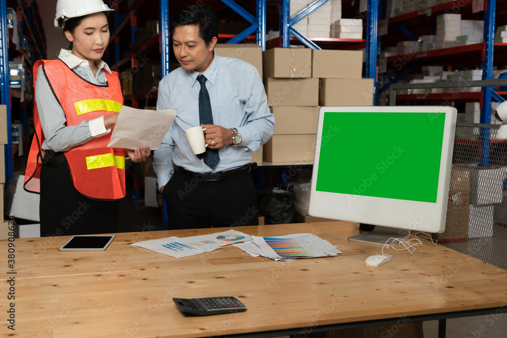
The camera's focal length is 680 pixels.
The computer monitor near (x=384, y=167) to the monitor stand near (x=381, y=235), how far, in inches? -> 10.6
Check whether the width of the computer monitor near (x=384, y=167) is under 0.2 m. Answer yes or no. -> No
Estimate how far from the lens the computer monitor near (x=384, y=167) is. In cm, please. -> 218.1
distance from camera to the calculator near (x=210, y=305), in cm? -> 172.2
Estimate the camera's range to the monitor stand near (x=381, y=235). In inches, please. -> 91.3
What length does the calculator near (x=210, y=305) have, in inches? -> 7.0
